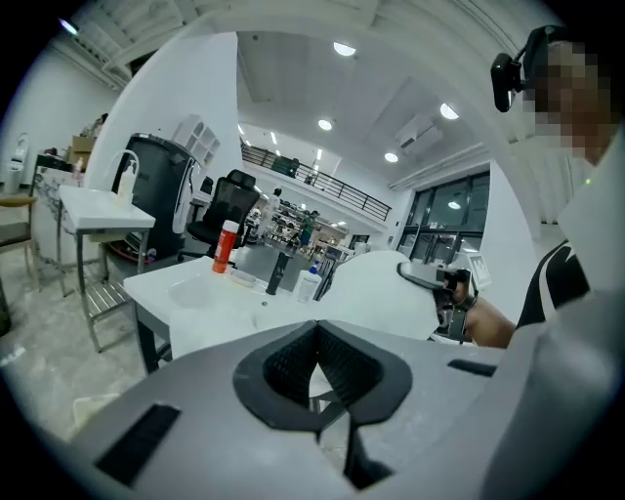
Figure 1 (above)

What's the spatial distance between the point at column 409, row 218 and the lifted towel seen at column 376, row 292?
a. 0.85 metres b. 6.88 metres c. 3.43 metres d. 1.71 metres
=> b.
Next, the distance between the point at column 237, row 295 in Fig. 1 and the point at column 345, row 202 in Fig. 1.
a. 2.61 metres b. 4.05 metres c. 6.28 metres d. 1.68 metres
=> c.
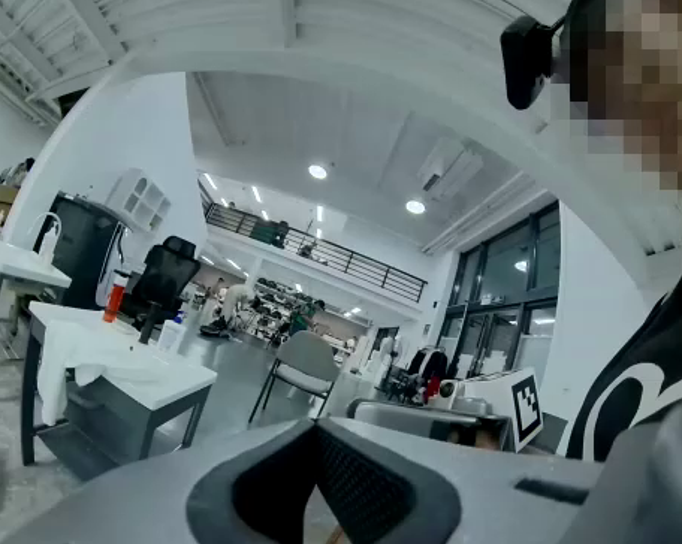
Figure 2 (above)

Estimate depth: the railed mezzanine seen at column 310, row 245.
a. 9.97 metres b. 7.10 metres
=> b.
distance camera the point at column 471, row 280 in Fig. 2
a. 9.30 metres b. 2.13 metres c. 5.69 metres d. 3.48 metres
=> c.
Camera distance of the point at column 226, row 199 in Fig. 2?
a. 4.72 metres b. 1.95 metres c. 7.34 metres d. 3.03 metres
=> c.
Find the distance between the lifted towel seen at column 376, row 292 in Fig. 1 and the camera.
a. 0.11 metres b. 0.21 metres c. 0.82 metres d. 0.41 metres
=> b.
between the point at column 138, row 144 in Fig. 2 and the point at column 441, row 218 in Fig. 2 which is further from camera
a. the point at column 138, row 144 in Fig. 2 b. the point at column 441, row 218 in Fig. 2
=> b.
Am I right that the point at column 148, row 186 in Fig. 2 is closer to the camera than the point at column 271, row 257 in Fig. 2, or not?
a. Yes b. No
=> a.
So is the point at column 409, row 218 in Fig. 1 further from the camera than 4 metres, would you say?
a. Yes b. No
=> a.
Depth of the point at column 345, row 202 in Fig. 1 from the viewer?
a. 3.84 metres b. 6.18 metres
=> b.
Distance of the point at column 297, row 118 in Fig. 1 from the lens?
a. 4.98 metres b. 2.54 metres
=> a.
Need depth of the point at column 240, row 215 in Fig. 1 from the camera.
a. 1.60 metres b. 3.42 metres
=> a.
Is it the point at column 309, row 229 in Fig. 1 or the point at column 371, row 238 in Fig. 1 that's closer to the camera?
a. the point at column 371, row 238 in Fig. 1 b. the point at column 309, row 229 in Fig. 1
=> b.
